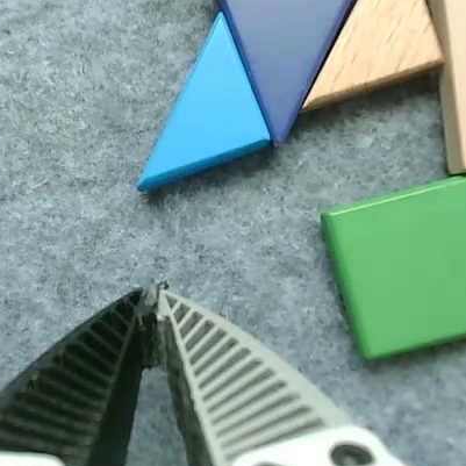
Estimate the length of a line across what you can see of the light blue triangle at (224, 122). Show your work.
Actual size ≈ 2.4 cm
Endpoints: (177, 100), (267, 143)
Apparent size = √((267 - 177)² + (143 - 100)²) = 100 px
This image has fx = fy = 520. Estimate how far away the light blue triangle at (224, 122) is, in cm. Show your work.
Depth = focal length × actual size / apparent size = 520 × 2.4 / 100 = 12.5 cm
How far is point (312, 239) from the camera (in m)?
0.13
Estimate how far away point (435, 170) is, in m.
0.13
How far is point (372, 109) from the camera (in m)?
0.13
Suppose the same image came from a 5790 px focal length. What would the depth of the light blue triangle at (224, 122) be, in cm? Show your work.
Depth = focal length × actual size / apparent size = 5790 × 2.4 / 100 = 139.0 cm
